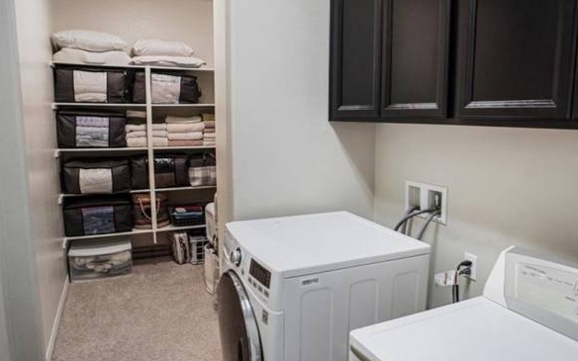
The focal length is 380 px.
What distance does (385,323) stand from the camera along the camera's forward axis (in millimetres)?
1083

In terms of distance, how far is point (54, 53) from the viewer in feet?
10.7

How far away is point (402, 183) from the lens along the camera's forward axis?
1.93 m

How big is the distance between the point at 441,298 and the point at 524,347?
0.73 metres

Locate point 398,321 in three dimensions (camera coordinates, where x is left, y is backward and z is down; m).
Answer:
(-0.31, -1.09, 0.40)

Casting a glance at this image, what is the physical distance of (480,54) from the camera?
42.7 inches

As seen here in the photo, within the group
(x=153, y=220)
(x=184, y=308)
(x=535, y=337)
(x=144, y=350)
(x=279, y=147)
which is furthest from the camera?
(x=153, y=220)

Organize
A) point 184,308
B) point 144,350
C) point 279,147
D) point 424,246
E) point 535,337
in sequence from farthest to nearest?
point 184,308 → point 144,350 → point 279,147 → point 424,246 → point 535,337

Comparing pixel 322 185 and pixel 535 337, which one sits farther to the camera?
pixel 322 185

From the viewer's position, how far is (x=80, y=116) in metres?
3.33

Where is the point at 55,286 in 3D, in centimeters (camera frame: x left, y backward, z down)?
(162, -280, 74)

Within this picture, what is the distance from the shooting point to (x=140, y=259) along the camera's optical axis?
3973 mm

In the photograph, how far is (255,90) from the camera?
1852mm

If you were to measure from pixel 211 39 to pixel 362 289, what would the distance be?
343 cm

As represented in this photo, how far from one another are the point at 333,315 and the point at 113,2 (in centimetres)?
366

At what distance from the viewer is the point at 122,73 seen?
342 cm

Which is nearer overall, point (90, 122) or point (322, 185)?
point (322, 185)

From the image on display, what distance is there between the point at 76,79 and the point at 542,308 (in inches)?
139

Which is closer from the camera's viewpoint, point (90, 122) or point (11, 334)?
point (11, 334)

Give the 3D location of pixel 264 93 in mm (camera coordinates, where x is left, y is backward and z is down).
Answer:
(115, -1871, -426)

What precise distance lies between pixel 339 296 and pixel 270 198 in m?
0.76

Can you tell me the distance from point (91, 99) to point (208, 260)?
1.69 meters

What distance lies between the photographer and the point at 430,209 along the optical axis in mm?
1731
